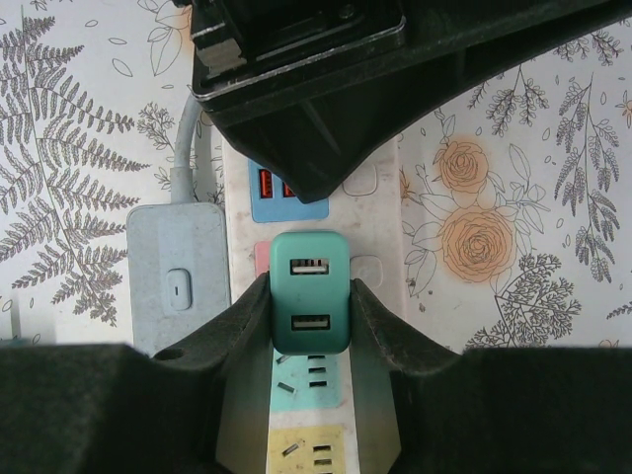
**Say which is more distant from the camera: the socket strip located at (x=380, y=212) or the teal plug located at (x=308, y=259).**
the socket strip

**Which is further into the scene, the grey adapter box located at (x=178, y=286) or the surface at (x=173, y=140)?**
the surface at (x=173, y=140)

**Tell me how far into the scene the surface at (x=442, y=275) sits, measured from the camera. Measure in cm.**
20.5 centimeters

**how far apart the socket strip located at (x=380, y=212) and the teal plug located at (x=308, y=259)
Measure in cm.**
6.0 centimeters

